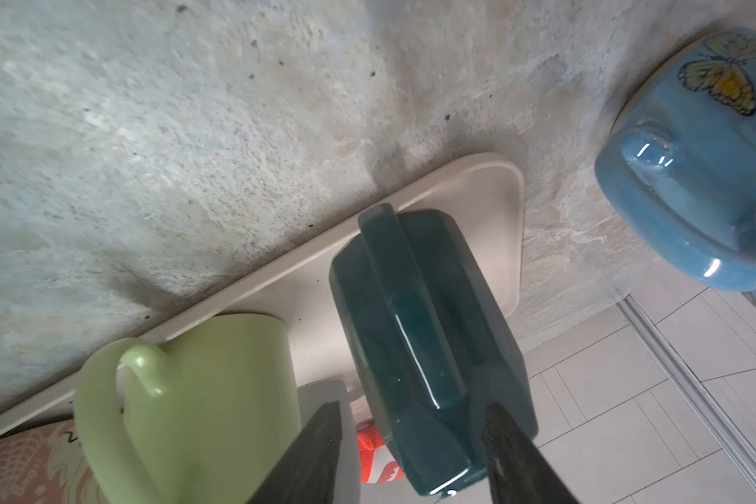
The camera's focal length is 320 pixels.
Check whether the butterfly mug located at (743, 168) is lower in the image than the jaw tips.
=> no
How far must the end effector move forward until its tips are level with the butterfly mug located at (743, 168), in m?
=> 0.073 m
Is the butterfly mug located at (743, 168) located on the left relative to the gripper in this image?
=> no
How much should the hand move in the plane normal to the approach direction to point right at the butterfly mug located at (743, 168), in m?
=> right 0.143 m and up 0.048 m
